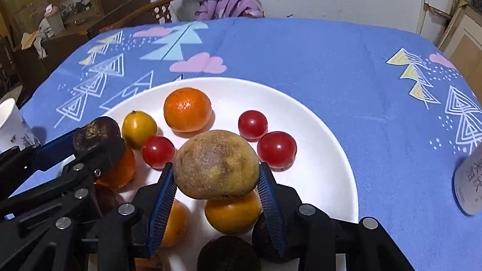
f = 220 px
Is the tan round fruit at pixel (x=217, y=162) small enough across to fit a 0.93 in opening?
no
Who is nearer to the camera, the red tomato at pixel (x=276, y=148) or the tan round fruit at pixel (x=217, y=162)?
the tan round fruit
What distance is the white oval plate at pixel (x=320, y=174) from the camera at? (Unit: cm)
15.8 cm
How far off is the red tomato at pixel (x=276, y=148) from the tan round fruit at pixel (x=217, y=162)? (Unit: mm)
85 mm
